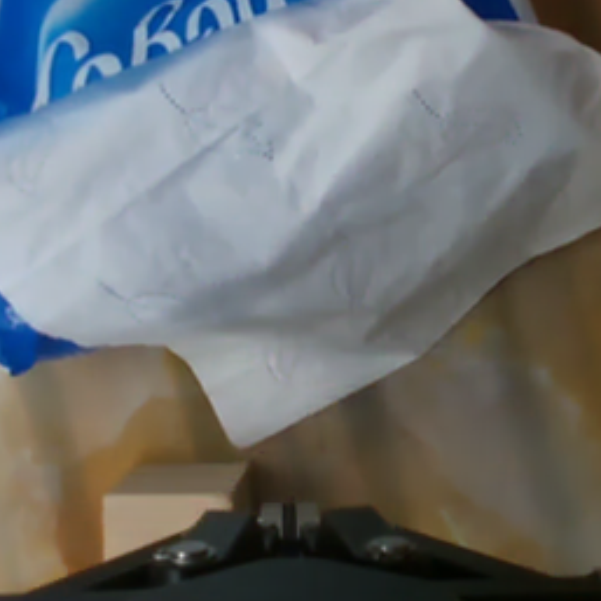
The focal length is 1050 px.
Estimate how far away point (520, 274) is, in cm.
26.8
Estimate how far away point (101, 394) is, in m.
0.28
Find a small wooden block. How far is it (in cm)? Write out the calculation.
Pixel: (157, 501)
Opposite edges: (103, 521), (245, 469)
Size in the image = √((245 - 103)² + (521 - 469)²) = 151 px
Real size ≈ 3.5 cm
Depth = focal length × real size / size in the image = 1050 × 3.5 / 151 = 24.3 cm
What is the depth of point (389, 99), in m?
0.21
